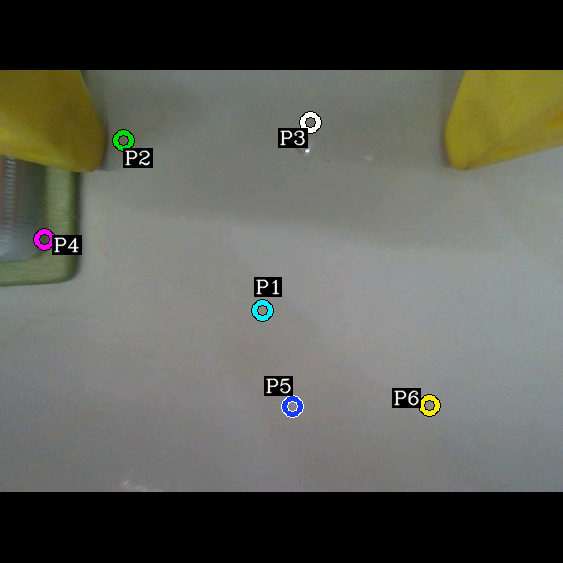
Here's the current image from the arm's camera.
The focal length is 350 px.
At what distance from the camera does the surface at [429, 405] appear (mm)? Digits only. 89
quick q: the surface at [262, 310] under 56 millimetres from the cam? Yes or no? no
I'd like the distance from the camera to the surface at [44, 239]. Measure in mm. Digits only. 91
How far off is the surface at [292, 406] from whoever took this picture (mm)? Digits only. 88
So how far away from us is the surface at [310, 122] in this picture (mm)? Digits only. 97
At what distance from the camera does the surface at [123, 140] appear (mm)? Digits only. 95
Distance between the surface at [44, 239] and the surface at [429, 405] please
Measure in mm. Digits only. 110
